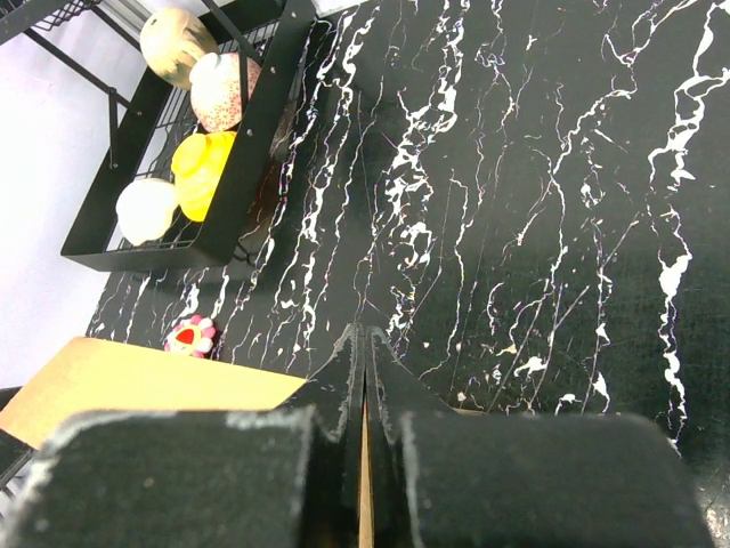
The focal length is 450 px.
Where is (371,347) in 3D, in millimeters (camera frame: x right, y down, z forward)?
(0, 19, 124)

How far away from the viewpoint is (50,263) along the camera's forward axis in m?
0.63

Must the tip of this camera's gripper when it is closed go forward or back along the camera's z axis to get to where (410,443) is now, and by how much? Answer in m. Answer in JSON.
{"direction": "back", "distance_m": 0.114}

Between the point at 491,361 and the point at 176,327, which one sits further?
the point at 176,327

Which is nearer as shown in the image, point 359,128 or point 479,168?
point 479,168

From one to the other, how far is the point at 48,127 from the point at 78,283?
0.22m

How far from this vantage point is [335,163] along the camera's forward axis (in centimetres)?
47.7

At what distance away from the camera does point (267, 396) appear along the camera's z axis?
0.556ft

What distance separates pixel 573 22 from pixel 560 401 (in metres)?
0.31

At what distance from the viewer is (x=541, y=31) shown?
15.27 inches

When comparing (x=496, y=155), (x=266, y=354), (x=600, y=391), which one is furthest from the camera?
(x=266, y=354)

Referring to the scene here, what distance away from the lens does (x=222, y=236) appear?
1.546 feet

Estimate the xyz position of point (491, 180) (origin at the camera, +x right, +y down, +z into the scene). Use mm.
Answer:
(99, -80, 363)

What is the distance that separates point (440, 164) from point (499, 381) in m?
0.20

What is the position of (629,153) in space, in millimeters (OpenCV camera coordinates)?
(181, -87, 309)

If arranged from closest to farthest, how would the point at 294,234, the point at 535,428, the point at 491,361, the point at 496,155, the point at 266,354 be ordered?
the point at 535,428 < the point at 491,361 < the point at 496,155 < the point at 266,354 < the point at 294,234

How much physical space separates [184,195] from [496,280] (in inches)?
14.90

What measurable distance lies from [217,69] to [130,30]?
0.26 metres

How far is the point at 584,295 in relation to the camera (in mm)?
293

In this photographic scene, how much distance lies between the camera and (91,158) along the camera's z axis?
2.179 feet

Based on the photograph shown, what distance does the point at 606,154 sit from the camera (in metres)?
0.32

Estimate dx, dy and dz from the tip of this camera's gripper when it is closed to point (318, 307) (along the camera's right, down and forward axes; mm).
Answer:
(-46, 7, 270)

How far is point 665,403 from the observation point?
0.818ft

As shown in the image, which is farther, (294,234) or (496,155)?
(294,234)

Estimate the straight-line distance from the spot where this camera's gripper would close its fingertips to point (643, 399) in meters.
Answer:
0.20

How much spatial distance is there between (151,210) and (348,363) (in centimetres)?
54.2

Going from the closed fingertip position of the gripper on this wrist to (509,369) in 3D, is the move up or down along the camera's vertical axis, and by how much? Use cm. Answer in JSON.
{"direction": "down", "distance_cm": 4.2}
